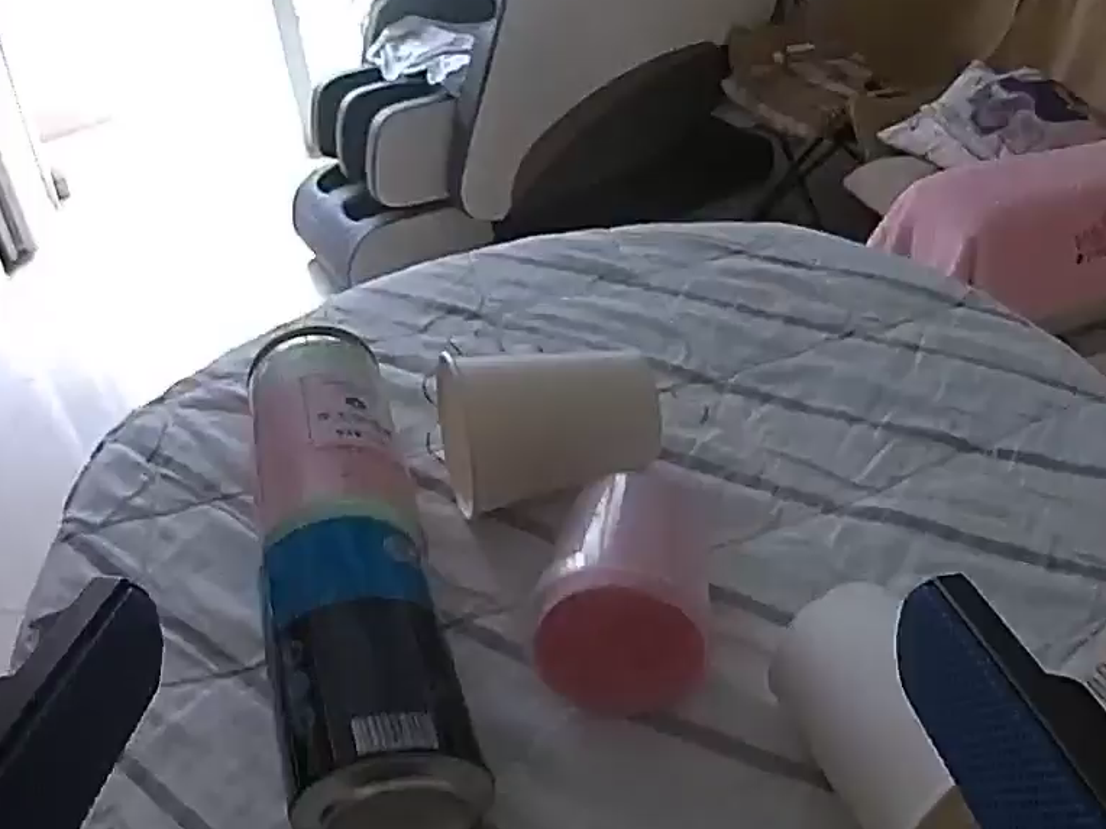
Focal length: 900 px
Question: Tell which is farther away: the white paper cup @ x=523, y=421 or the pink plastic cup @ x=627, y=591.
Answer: The more distant is the white paper cup.

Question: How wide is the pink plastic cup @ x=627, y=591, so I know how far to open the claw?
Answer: Around 5.6 cm across.

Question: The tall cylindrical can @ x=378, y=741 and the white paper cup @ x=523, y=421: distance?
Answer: The distance is about 15.3 cm.

